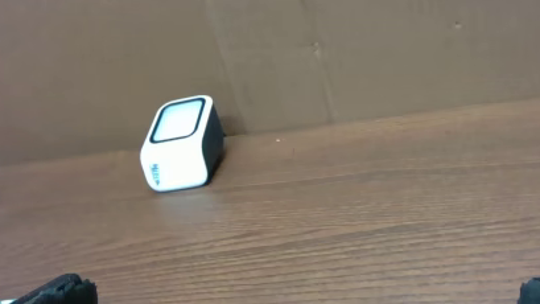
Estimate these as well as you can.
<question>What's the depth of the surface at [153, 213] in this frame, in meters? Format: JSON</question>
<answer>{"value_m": 0.555}</answer>
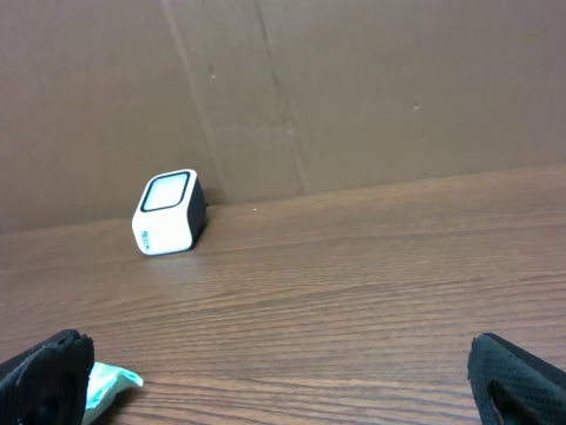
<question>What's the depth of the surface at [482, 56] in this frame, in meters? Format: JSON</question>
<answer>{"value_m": 0.500}</answer>
